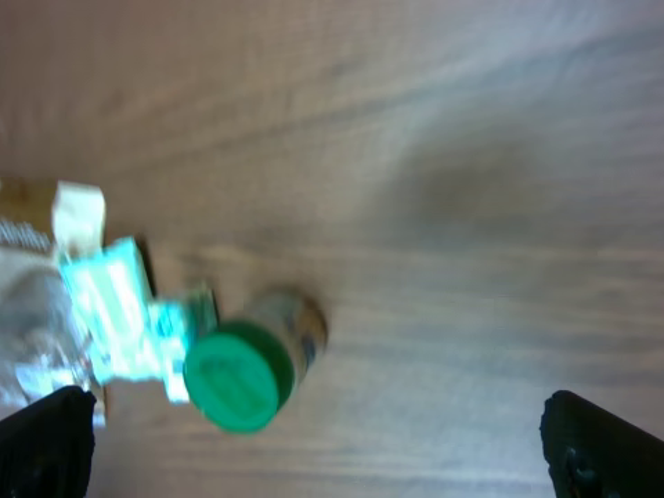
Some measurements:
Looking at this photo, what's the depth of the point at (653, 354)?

0.265 meters

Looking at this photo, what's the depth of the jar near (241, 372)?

0.264 meters

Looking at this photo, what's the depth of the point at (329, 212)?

0.308 meters

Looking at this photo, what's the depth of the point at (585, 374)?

0.280 meters

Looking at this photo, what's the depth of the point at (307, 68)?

0.288 meters

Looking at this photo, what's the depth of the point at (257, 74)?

0.300 meters

